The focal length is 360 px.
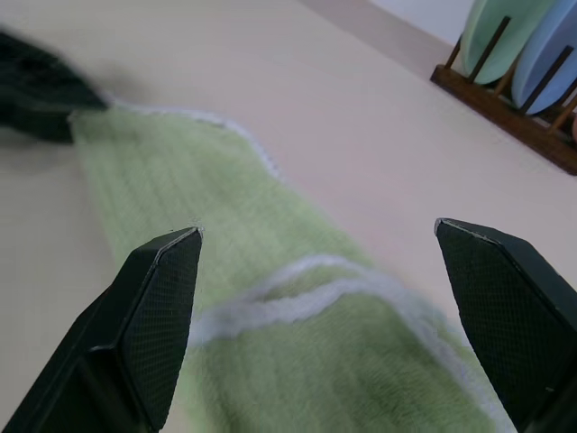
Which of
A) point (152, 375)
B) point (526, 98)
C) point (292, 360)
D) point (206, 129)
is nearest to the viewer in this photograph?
point (152, 375)

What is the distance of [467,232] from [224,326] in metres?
0.113

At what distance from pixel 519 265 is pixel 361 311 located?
11.6cm

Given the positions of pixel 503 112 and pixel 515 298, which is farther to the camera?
pixel 503 112

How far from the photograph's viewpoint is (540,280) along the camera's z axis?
2.57 inches

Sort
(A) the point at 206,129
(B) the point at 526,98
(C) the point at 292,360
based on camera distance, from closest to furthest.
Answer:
1. (C) the point at 292,360
2. (A) the point at 206,129
3. (B) the point at 526,98

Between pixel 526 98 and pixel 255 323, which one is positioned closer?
pixel 255 323

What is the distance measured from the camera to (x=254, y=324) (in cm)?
16.5

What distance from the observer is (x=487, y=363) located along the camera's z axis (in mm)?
79

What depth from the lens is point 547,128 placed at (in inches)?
14.86

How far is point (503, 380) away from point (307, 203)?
0.560 ft

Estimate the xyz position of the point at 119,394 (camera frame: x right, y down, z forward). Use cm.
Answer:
(-2.8, 3.1, 6.0)

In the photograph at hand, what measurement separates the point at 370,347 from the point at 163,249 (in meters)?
0.118

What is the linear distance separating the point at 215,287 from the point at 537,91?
16.56 inches

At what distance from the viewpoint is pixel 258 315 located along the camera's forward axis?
16.9cm

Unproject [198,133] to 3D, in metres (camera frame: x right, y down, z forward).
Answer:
(-0.065, -0.062, 0.268)

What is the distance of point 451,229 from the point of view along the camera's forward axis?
0.319 ft

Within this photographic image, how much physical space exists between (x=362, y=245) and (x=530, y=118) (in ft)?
1.002

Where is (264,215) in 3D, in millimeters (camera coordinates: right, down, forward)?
(-12, -1, 220)

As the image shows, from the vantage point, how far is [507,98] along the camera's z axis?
0.407 meters

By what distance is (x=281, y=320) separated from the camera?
168 mm

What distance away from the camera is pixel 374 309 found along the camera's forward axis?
0.590ft

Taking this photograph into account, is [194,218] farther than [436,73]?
No
